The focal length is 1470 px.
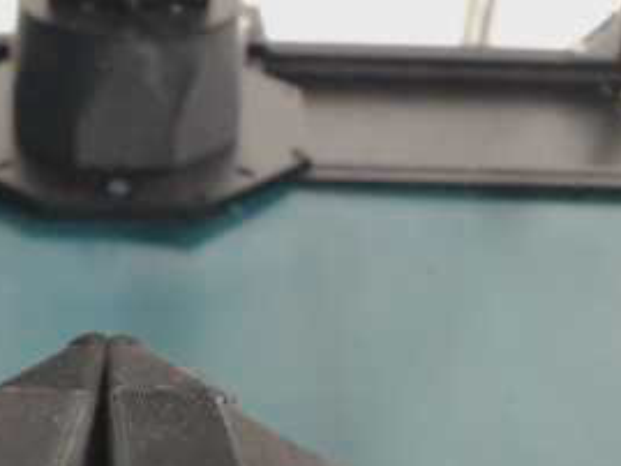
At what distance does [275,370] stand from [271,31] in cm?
44.2

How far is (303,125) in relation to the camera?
0.797 m

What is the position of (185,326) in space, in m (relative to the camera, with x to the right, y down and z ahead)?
(-0.053, 0.040, 0.630)

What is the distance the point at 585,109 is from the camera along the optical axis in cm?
88.9

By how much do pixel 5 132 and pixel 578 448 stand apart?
0.335 m

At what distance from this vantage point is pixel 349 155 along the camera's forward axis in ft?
2.607

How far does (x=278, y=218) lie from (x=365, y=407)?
0.516 feet

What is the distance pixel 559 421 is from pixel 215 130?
0.237 meters

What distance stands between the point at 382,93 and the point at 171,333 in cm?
30.6

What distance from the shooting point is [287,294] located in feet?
2.172

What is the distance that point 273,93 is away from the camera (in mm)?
831

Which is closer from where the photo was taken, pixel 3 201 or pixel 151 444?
pixel 151 444

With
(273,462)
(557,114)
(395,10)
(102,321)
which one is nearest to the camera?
(273,462)

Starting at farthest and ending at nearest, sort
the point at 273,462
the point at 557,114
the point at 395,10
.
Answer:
the point at 395,10 → the point at 557,114 → the point at 273,462

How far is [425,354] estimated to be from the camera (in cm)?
63.2

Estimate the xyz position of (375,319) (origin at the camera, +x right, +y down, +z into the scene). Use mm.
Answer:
(28, 38, 652)

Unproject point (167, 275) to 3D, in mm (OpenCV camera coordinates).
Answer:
(-65, 19, 665)

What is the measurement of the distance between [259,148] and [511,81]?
0.686 ft

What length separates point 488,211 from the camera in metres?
0.760

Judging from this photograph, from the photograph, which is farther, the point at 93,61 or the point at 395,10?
the point at 395,10

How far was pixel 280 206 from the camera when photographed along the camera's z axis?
73.6cm

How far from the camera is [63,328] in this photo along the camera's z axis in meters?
0.619
